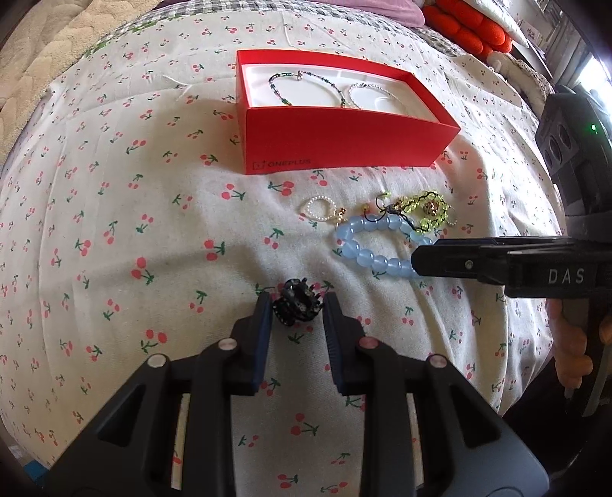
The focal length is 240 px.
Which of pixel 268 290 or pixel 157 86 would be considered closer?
pixel 268 290

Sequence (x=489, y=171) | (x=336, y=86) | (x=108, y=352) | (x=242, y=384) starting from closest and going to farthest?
(x=242, y=384)
(x=108, y=352)
(x=336, y=86)
(x=489, y=171)

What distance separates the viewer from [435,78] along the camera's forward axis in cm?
28.2

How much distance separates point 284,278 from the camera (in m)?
0.134

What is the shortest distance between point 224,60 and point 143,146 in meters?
0.142

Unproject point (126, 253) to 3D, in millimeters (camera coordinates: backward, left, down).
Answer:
(-118, 104, 8)

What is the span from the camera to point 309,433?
0.097 meters

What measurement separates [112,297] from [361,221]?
17.2 cm

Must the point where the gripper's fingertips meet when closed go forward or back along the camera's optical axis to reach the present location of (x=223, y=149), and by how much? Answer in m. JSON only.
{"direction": "forward", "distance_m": 0.025}

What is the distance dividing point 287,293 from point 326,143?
9.9cm

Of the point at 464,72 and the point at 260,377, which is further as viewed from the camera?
the point at 464,72

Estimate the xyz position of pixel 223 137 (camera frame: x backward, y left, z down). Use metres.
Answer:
(-0.160, 0.055, -0.078)

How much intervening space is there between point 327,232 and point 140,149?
0.517 ft

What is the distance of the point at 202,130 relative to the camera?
15.6 cm

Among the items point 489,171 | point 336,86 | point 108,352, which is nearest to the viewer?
point 108,352

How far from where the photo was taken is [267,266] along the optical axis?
0.438ft

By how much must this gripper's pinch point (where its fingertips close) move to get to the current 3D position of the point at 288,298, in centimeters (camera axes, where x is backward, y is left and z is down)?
(1.6, 0.3, -0.7)

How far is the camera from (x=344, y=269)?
0.474ft

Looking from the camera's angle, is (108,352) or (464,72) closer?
(108,352)

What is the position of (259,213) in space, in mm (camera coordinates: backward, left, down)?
(-144, 23, -17)

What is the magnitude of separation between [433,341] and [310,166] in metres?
0.152

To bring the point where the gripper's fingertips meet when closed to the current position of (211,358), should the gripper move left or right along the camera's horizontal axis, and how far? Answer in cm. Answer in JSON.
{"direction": "left", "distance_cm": 2.8}

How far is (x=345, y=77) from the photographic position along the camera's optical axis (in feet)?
0.562

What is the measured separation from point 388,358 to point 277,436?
0.268ft

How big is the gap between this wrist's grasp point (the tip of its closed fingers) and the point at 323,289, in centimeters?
1.8

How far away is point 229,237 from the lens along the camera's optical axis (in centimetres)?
13.3

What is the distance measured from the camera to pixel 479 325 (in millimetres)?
140
